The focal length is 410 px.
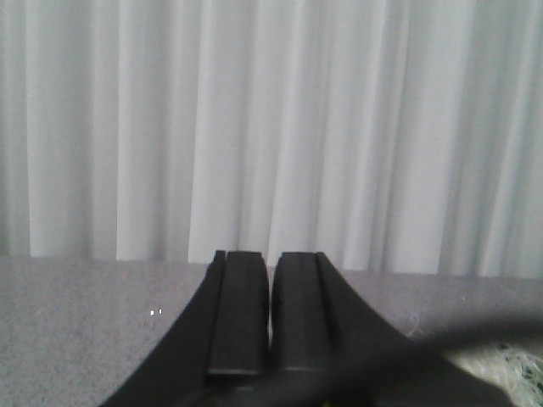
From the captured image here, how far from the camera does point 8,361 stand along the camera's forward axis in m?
0.472

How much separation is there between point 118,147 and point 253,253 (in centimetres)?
67.6

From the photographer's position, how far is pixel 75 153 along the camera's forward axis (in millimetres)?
739

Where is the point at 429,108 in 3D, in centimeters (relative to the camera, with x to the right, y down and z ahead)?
(27.7, -13.5, 73.5)

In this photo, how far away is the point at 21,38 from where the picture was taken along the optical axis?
694 mm

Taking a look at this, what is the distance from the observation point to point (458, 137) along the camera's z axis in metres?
0.746

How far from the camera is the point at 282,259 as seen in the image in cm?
11.2

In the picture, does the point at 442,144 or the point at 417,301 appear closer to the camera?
the point at 417,301

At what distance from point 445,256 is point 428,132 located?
244mm

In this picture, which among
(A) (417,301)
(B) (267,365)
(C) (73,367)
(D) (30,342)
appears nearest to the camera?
(B) (267,365)

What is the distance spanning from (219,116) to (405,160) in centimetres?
34.9

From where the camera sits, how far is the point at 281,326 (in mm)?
85

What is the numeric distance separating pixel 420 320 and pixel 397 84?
39.1cm

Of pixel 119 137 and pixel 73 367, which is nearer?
pixel 73 367

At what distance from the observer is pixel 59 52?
698 mm

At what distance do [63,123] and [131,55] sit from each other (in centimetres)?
16.7

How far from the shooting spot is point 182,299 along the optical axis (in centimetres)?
63.0

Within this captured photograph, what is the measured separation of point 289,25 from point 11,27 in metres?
0.458

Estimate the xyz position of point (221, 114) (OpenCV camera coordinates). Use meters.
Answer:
(-0.088, -0.121, 0.722)

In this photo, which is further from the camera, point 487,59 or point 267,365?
point 487,59

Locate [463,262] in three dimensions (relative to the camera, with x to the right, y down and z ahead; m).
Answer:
(0.371, 0.151, 0.812)

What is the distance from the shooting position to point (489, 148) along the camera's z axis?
765 millimetres

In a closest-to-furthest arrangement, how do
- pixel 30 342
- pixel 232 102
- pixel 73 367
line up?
pixel 73 367 < pixel 30 342 < pixel 232 102
